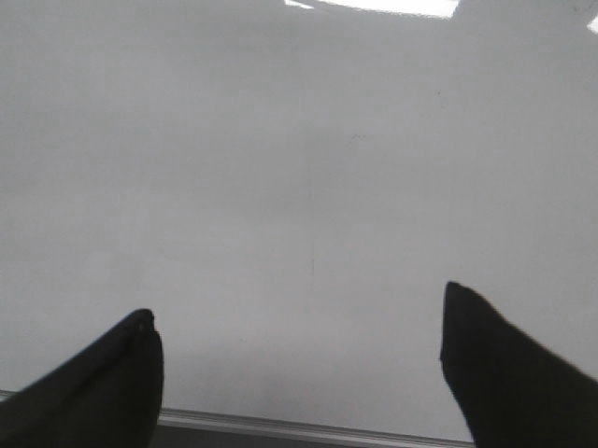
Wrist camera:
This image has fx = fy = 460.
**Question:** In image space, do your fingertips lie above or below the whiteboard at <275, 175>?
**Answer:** below

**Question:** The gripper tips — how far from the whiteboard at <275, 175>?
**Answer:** 0.195 m

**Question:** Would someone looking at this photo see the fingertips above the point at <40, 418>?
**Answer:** yes

